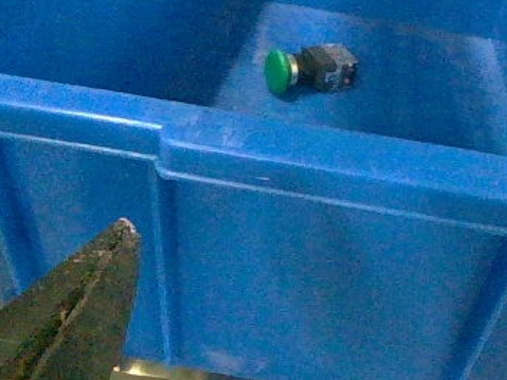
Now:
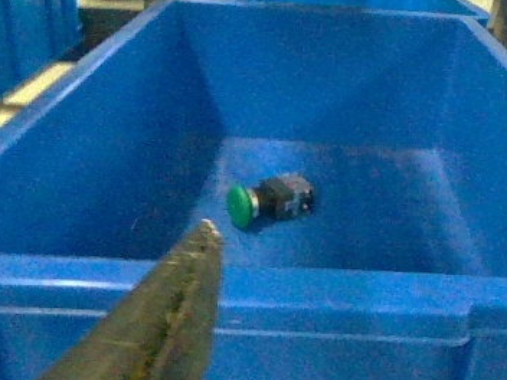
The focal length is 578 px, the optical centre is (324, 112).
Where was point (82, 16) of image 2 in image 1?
out of view
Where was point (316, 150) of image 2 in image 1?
[363, 25]
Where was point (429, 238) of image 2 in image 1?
[473, 128]
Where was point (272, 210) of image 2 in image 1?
[312, 80]
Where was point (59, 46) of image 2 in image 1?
out of view
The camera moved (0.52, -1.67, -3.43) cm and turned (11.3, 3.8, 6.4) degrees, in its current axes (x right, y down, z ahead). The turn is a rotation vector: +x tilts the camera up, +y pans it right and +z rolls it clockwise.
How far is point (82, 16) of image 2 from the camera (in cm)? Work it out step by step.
In image 1: out of view, so can't triangulate
Depth ≈ 107.0 cm
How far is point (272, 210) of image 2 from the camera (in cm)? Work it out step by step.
In image 1: (312, 80)
Lens distortion: small
With the camera's turn undone = (312, 80) rotated by (-11.3, -3.8, -6.4) degrees = (276, 198)
Disparity in y = 198 - 210 = -12 px
Pixels from centre = 198 - 112 = 86 px
Depth = (focal length · move down - pixels from centre · move ahead) / disparity = (578 · (-1.67) - 86 · (-3.43)) / (-12) = (-965.26 - (-294.98)) / (-12) = -670.28 / (-12) = 55.9 cm
